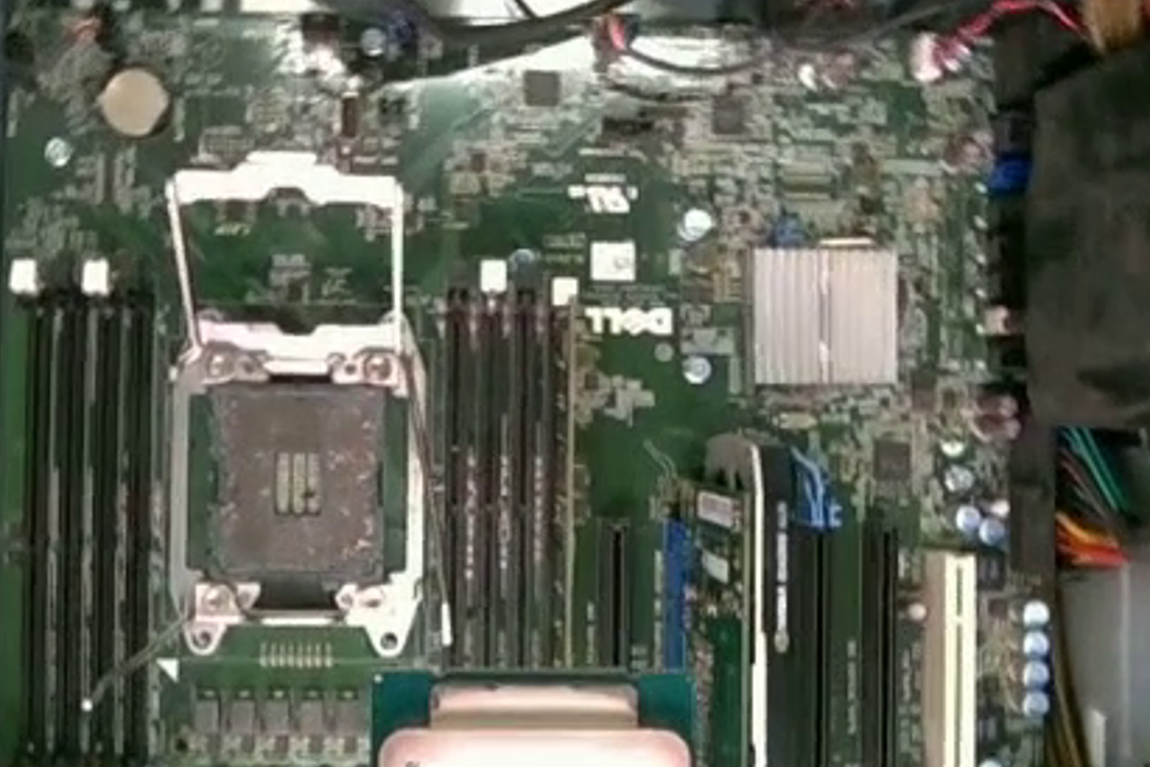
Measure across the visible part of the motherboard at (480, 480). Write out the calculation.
Physical size ≈ 30.6 cm
Endpoints: (2, 477), (1006, 484)
Apparent size = √((1006 − 2)² + (484 − 477)²) = 1004 px
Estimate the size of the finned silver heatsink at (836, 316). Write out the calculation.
Physical size ≈ 4.5 cm
Endpoints: (751, 316), (899, 316)
Apparent size = 899 − 751 = 148 px
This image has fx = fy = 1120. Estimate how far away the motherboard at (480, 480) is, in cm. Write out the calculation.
Depth = focal length × physical size ÷ apparent size = 1120 × 30.6 ÷ 1004 = 34.1 cm
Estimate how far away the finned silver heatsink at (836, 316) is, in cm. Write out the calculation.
Depth = focal length × physical size ÷ apparent size = 1120 × 4.5 ÷ 148 = 34.1 cm
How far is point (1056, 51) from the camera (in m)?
0.32
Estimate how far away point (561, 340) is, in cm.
33.3
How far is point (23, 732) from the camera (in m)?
0.33
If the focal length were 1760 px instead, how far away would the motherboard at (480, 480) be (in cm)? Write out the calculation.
Depth = focal length × physical size ÷ apparent size = 1760 × 30.6 ÷ 1004 = 53.6 cm
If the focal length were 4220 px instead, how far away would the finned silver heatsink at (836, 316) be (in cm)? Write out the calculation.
Depth = focal length × physical size ÷ apparent size = 4220 × 4.5 ÷ 148 = 128.3 cm
